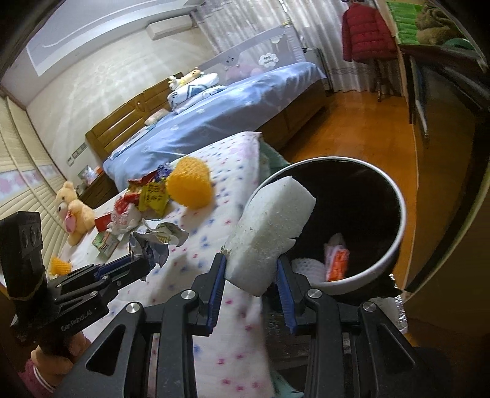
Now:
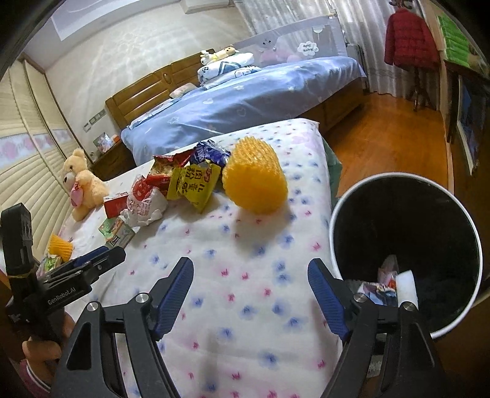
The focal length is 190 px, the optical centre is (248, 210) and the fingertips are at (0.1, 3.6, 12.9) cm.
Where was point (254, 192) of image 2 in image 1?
[187, 193]
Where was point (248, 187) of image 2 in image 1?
[182, 191]
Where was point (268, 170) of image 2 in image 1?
[192, 177]
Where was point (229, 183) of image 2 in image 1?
[170, 190]
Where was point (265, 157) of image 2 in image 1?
[193, 168]
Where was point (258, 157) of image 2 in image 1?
[187, 169]
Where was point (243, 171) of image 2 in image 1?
[176, 180]
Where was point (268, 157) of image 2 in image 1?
[195, 168]
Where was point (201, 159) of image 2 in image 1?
[160, 178]
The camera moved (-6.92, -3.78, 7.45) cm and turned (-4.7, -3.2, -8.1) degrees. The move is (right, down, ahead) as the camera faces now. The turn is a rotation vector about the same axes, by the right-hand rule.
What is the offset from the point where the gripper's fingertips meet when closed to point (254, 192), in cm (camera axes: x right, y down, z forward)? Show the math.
In image 1: (187, 193)
Lens distortion: too large to triangulate
Estimated depth ≈ 17.1 cm
Right of the camera = (x − centre x) × depth ÷ focal length = (254 − 248) × 17.1 ÷ 190 = 0.5 cm
Down from the camera = (y − centre y) × depth ÷ focal length = (192 − 210) × 17.1 ÷ 190 = -1.6 cm
Offset = (right, down, depth) − fingertips = (0.5, -1.6, 17.1) − (0.1, 3.6, 12.9) = (0.4, -5.2, 4.2) cm
Would closing now pinch that exact spot? no
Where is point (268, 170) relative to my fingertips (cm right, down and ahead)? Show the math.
In image 1: (192, 177)
Lens distortion: small
Corrected for the turn = (192, 177) rotated by (4.7, 3.2, 8.1) degrees = (209, 154)
Parallax in x = 209 − 268 = -59 px
Pixels from centre = 209 − 248 = -39 px
Depth = (focal length × move right − pixels from centre × move ahead) ÷ parallax = (190 × (-6.92) − (-39) × 7.45) ÷ (-59) = (-1314.8 − (-290.55)) ÷ (-59) = -1024.25 ÷ (-59) = 17.4 cm
Right of the camera ≈ 1.9 cm
Down from the camera ≈ -3.8 cm
Offset = (right, down, depth) − fingertips = (1.9, -3.8, 17.4) − (0.1, 3.6, 12.9) = (1.8, -7.4, 4.5) cm
Would closing now pinch that exact spot? no
